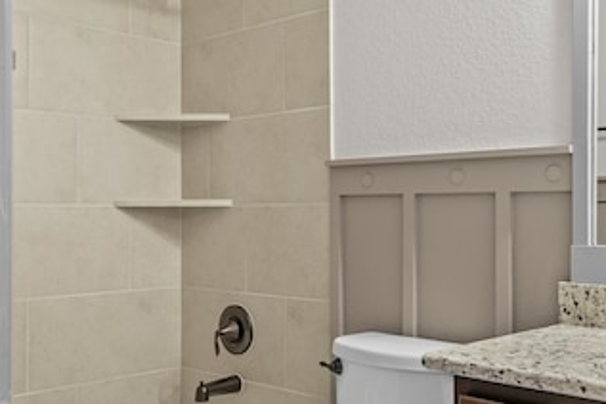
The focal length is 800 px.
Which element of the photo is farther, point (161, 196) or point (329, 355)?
point (161, 196)

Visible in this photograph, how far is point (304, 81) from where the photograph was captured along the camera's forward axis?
2.39 metres

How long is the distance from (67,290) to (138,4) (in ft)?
3.18

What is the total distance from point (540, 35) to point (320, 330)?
40.8 inches

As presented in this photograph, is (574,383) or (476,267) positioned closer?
(574,383)

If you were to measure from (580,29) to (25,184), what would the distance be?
161 centimetres

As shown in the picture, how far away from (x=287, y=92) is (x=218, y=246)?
0.58m

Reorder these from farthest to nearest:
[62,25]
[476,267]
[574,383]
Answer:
[62,25] → [476,267] → [574,383]

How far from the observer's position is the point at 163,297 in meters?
2.75

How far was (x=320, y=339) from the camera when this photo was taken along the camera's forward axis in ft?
7.71

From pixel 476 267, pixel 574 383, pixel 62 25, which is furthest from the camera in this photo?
pixel 62 25

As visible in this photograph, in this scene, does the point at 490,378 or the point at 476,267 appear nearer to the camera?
the point at 490,378

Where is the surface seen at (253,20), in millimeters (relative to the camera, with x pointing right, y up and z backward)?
(-158, 577, -2539)

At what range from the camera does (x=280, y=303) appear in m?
2.47

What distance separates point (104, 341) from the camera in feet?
8.47

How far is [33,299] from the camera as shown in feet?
7.91

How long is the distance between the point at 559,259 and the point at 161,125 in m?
1.45

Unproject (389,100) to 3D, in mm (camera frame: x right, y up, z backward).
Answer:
(234, 276, -2176)

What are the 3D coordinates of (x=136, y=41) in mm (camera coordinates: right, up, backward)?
(-556, 537, -2672)

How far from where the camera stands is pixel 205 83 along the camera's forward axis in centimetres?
272

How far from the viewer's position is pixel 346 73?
2287 mm

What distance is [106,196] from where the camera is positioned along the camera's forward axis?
2.60m

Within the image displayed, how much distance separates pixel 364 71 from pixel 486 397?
1110 mm
